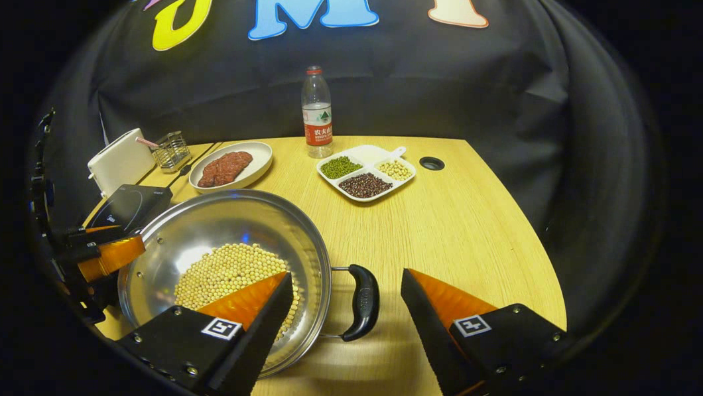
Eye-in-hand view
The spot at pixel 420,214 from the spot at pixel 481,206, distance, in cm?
approx. 11.4 centimeters
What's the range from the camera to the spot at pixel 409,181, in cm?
approx. 37.7 centimeters
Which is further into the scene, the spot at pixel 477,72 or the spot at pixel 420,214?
the spot at pixel 477,72
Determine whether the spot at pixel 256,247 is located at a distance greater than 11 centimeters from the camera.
yep
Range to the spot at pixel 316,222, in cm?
approx. 31.0 centimeters
